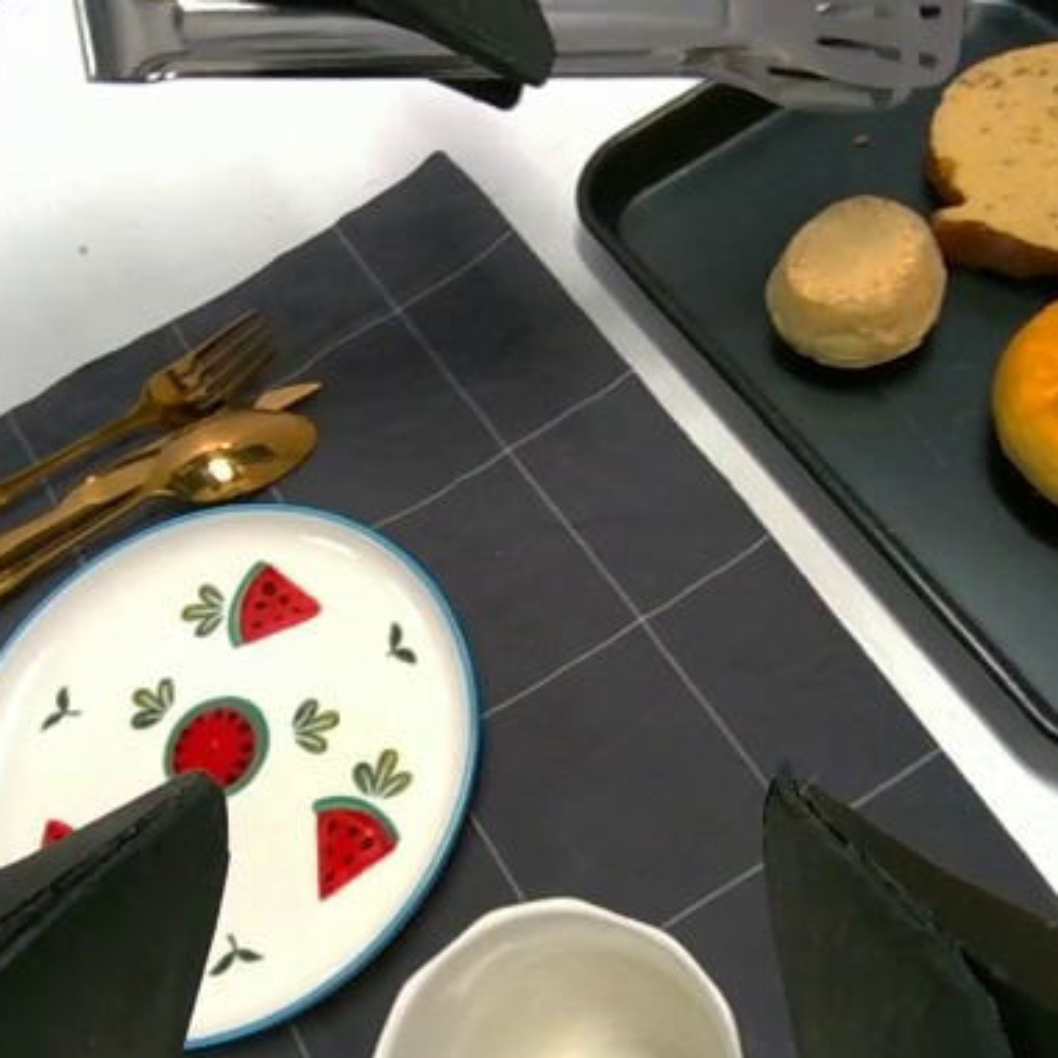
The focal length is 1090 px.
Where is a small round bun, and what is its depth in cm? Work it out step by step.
Pixel: (858, 285)
Endpoints: (821, 361), (900, 204)
Span in the image = √((900 - 821)² + (361 - 204)²) = 176 px
True span ≈ 6.4 cm
Depth = focal length × true span / span in the image = 1090 × 6.4 / 176 = 39.6 cm
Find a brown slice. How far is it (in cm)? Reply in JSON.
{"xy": [1056, 140], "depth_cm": 41.8}
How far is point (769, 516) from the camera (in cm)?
40.4
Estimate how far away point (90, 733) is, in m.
0.419
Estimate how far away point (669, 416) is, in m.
0.429
